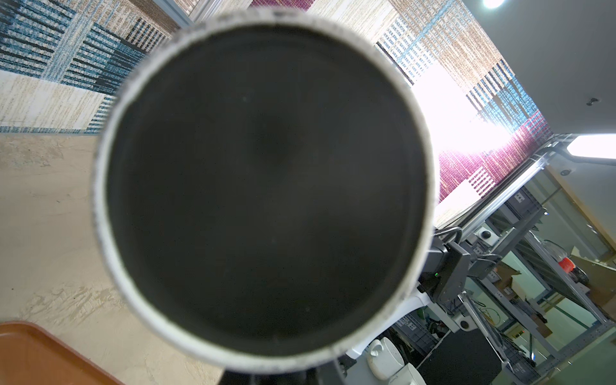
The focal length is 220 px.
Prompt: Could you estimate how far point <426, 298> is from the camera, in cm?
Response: 41.3cm

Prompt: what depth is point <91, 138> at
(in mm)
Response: 565mm

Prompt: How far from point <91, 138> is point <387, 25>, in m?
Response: 0.854m

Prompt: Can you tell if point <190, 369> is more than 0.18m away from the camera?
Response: Yes

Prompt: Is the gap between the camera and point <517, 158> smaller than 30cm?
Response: No

